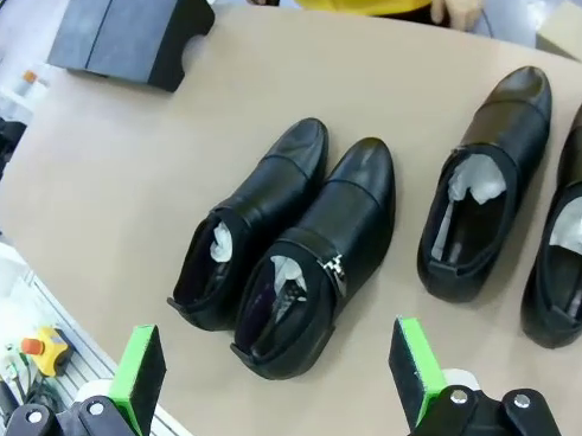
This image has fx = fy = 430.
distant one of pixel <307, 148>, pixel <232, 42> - Pixel <232, 42>.
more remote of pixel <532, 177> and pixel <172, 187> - Pixel <172, 187>.
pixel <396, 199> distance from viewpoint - 0.457m.
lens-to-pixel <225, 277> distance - 0.435m.
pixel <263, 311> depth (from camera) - 0.394m.
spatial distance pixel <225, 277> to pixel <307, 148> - 0.173m.
